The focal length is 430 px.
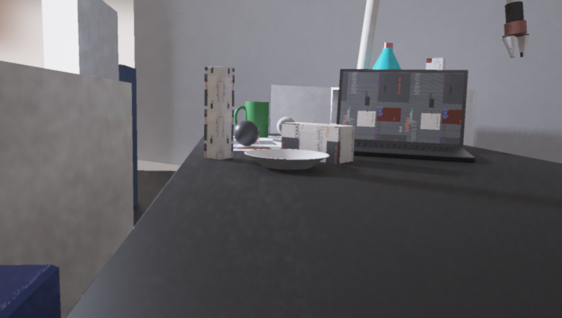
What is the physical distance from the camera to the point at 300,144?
89.2 centimetres

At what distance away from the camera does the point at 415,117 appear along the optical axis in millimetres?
1166

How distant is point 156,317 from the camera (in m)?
0.233

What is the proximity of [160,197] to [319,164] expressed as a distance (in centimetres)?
38.6

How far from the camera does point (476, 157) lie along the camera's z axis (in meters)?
1.037

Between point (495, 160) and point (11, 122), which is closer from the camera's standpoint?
point (11, 122)

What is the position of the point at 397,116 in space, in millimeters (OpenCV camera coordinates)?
(318, -117, 1179)

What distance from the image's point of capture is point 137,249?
33.7 cm

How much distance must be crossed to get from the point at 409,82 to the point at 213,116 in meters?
0.594

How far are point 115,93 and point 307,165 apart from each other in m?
0.814

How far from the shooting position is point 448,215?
472 millimetres

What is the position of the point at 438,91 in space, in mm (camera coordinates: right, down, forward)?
(421, -180, 1152)

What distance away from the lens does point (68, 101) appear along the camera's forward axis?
3.072ft

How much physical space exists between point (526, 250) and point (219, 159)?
0.596 meters

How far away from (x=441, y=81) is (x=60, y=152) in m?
0.942

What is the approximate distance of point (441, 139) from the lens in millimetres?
1147

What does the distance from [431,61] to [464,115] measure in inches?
50.02

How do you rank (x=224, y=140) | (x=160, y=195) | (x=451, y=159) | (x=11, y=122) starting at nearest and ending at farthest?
(x=160, y=195) < (x=11, y=122) < (x=224, y=140) < (x=451, y=159)

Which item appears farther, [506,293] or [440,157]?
[440,157]

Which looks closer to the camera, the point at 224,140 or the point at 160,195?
the point at 160,195

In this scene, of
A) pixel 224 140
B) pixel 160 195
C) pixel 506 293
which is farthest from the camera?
pixel 224 140

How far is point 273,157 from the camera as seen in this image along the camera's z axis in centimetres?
85.0

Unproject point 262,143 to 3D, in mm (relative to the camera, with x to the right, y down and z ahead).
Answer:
(-51, -44, 1208)
